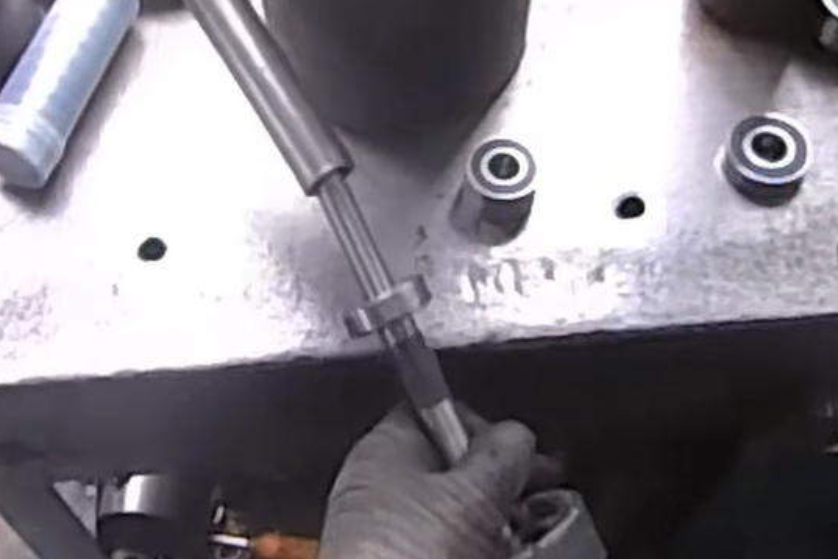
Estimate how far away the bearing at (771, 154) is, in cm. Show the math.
Edge pixels: (766, 114), (766, 206)
Physical size ~ 4.3 cm
Size in pixels = 206 - 114 = 92 px
Focal length ~ 1210 px
Distance from the camera = focal length * physical size / size in pixels = 1210 * 4.3 / 92 = 56.6 cm
